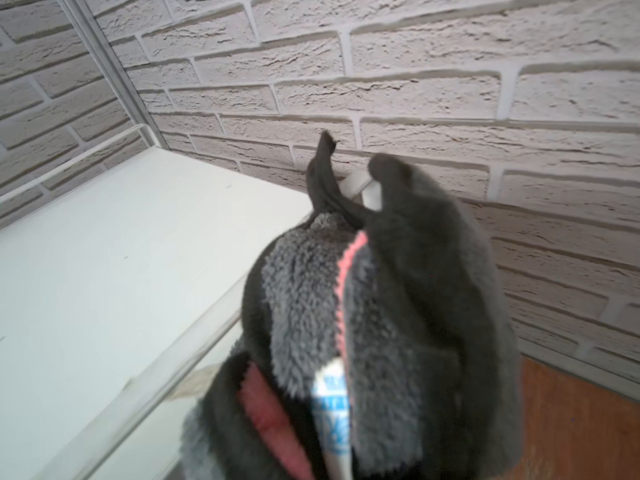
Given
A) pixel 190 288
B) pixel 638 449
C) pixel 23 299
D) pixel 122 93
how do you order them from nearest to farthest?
pixel 190 288 → pixel 23 299 → pixel 638 449 → pixel 122 93

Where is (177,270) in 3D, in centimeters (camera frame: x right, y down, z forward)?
(-8.1, 1.6, 16.4)

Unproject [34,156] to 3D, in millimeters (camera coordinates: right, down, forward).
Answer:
(-584, -161, 591)

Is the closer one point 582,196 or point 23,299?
point 23,299

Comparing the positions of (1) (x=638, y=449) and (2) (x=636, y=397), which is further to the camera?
(2) (x=636, y=397)

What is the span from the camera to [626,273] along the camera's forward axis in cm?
29.3

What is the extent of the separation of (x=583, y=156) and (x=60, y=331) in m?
0.407

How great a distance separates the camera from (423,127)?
0.324 m

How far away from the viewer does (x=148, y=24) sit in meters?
0.506

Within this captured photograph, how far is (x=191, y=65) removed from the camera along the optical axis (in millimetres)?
503

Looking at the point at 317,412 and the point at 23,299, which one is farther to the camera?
the point at 23,299

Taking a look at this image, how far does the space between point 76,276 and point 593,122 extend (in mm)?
408

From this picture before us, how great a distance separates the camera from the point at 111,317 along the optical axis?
148 millimetres

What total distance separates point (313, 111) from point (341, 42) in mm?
98

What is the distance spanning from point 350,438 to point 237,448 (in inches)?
0.96

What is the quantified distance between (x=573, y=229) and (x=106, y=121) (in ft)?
2.926

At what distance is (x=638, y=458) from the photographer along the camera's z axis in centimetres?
30.2

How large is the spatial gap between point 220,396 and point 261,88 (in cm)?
45.1

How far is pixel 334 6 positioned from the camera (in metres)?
0.301

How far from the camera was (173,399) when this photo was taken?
0.362 ft

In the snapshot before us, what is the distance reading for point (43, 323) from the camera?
0.156m

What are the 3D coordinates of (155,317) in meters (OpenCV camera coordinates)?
(-0.080, 0.035, 0.141)

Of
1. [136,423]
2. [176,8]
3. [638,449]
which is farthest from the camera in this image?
[176,8]
